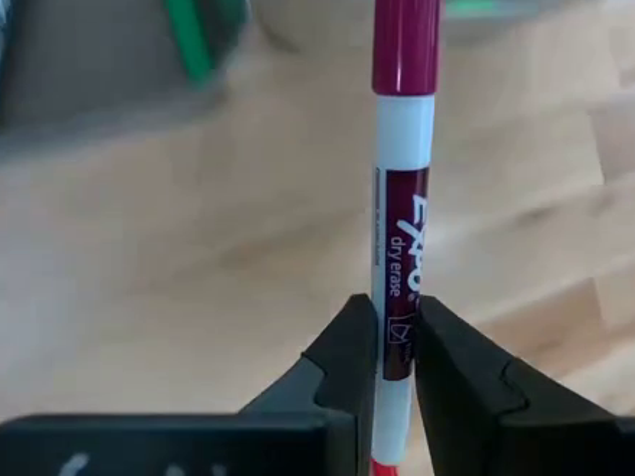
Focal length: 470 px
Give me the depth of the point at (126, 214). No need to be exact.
It's about 19 centimeters away.
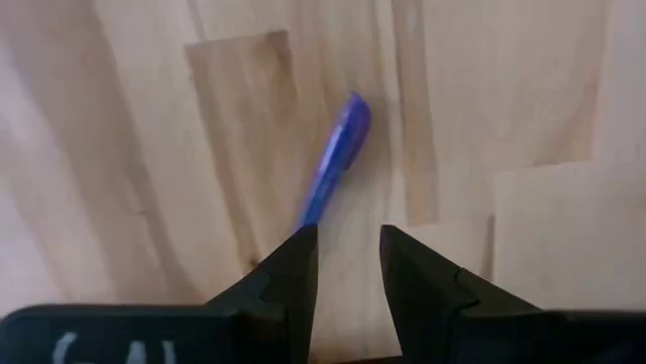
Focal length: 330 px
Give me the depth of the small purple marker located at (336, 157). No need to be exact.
It's about 15 centimeters away.
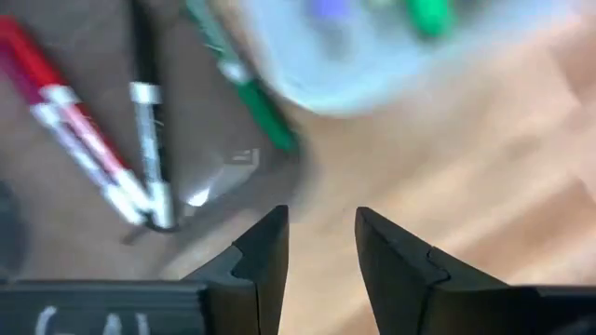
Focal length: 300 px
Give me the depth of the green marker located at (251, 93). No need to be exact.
It's about 18 centimeters away.
